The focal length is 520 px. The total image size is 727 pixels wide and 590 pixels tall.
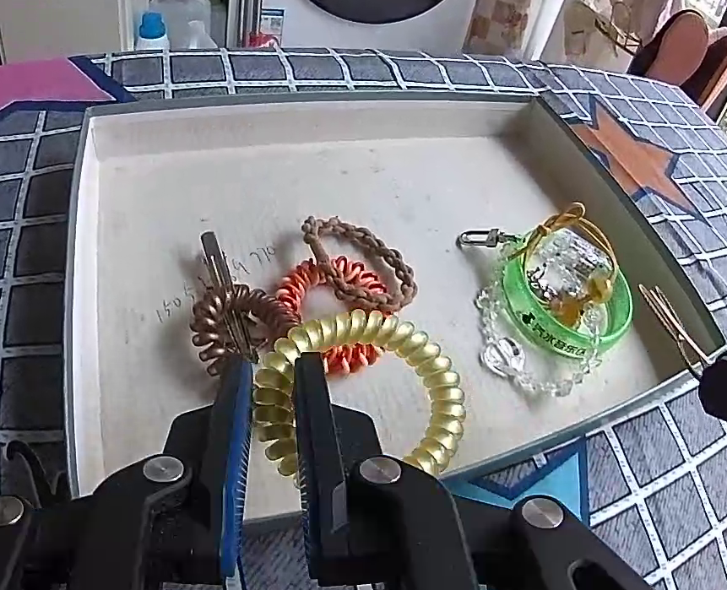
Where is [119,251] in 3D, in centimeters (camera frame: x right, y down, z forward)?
(-11.3, -1.9, 22.3)

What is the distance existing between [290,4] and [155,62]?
3.070 feet

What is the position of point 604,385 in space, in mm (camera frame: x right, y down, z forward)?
(120, 46, 236)

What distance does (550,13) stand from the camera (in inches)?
53.39

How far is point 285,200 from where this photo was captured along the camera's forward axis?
264 mm

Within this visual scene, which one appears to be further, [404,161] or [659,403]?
[404,161]

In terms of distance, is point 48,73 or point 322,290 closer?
point 322,290

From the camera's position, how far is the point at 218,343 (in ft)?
0.62

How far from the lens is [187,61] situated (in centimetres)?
33.0

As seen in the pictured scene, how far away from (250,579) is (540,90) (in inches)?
16.62

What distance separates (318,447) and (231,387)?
0.088ft

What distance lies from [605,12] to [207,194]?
102.7 cm

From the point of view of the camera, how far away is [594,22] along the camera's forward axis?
926 mm

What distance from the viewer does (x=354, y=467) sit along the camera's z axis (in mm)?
87

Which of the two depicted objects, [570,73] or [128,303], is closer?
[128,303]

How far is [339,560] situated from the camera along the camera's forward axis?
7.1cm

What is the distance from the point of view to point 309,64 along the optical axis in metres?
0.36

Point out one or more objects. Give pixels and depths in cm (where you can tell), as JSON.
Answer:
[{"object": "orange spiral hair tie", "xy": [333, 295]}, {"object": "green bangle", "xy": [573, 312]}, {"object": "flat metal clip", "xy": [214, 253], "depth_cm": 21.7}, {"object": "brown spiral hair tie", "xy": [231, 325]}, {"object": "clear bead bracelet", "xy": [523, 359]}, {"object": "braided tan band", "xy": [366, 262]}]
